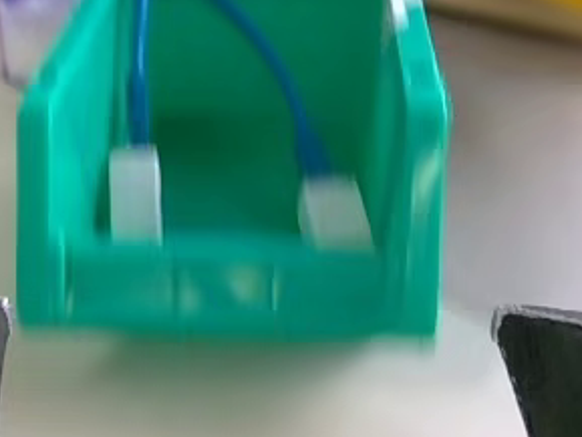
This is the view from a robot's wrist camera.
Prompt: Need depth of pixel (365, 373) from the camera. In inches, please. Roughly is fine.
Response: Approximately 9 in

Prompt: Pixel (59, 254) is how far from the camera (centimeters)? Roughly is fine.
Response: Approximately 21 cm

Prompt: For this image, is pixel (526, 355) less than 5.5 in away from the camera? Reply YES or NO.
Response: YES

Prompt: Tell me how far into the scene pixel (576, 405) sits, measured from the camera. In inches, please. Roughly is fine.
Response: Approximately 3 in

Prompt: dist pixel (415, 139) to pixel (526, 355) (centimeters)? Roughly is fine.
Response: Approximately 12 cm

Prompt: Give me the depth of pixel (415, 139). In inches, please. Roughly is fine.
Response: Approximately 8 in

